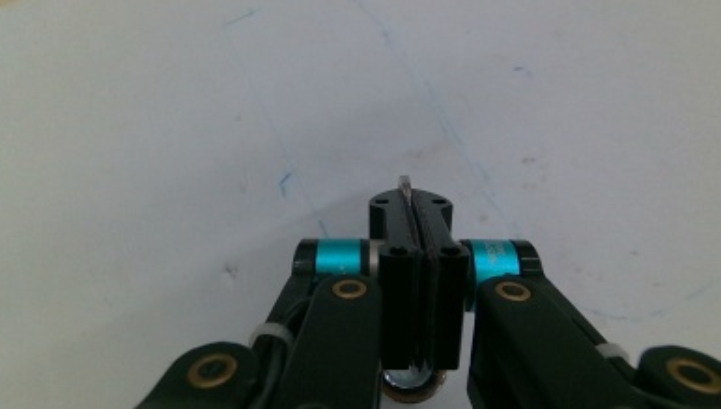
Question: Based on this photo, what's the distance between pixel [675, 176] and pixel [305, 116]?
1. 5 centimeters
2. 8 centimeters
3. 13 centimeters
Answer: 3

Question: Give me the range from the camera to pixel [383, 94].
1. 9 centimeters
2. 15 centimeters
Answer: 2

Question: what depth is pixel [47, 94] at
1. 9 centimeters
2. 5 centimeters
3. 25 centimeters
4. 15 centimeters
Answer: 4

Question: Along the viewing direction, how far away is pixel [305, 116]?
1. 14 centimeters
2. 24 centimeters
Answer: 1

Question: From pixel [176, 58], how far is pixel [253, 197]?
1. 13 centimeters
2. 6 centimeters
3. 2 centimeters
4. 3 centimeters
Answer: 2

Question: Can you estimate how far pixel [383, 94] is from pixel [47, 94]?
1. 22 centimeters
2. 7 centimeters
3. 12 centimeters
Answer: 3

